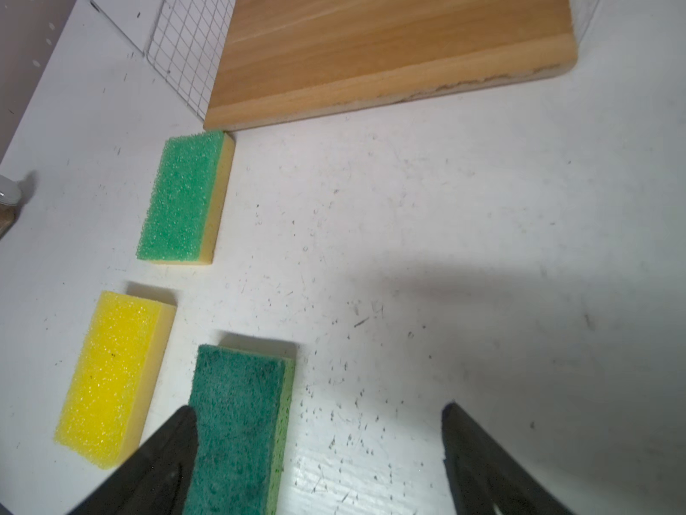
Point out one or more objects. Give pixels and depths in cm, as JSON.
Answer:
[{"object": "yellow sponge", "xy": [113, 379], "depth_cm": 21.4}, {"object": "loose dark-green sponge", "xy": [240, 419], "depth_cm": 18.0}]

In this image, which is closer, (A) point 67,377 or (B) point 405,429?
(B) point 405,429

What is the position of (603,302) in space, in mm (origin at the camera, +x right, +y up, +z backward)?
(136, -22, -165)

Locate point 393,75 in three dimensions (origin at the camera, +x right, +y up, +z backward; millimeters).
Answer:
(37, 130, -222)

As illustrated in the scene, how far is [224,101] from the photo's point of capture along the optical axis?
268 millimetres

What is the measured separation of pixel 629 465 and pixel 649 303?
0.073 metres

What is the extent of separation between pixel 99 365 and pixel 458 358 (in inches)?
10.65

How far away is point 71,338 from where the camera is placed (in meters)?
0.267

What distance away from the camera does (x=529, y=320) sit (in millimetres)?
172

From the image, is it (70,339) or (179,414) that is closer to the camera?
(179,414)

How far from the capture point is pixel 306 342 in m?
0.202

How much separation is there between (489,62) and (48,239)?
0.482 meters

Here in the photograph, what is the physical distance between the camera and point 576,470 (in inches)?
5.93

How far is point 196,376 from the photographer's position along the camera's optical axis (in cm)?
19.7

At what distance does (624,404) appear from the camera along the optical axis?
153 millimetres

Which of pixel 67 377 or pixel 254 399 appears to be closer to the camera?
pixel 254 399

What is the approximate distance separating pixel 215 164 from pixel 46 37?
23.67 inches

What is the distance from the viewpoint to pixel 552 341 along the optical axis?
6.55 inches
